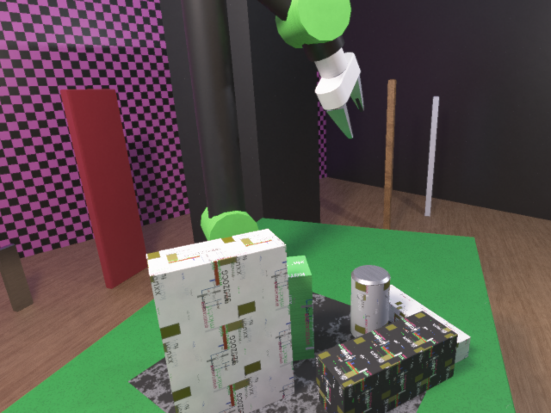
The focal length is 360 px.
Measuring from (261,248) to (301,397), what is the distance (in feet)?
0.795

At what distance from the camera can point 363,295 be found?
580 millimetres

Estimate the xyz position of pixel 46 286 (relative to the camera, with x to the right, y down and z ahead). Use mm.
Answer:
(-1360, 482, 2252)

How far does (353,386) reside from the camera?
0.433 m

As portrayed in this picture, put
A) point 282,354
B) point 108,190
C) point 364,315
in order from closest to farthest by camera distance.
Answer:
point 282,354, point 364,315, point 108,190

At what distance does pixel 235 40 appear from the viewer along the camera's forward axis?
139.5cm

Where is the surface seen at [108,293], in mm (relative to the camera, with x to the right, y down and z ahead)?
(-944, 499, 2116)

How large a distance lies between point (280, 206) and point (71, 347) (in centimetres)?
113.7

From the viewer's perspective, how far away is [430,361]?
48.7cm

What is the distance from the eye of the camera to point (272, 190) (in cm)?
165.5

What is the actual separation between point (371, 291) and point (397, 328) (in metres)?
0.072

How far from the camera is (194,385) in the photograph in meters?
0.453

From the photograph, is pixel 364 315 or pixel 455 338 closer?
pixel 455 338

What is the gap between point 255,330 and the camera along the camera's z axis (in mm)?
466

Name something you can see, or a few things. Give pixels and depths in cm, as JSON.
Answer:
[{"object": "box", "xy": [386, 366], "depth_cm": 45.3}, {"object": "can", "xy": [369, 298], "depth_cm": 57.7}]

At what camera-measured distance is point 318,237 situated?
1.069 m

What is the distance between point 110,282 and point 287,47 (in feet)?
5.335

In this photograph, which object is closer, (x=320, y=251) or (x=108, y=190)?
(x=320, y=251)
